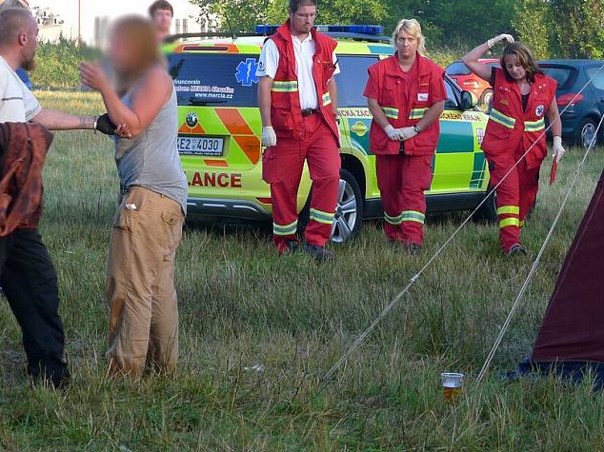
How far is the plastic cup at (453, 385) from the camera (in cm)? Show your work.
Endpoints: (451, 372), (451, 402)
True size ≈ 13.0 cm
Size in pixels = 402 - 372 = 30 px
Focal length ≈ 2220 px
Distance = focal length × true size / size in pixels = 2220 × 13.0 / 30 = 962.0 cm
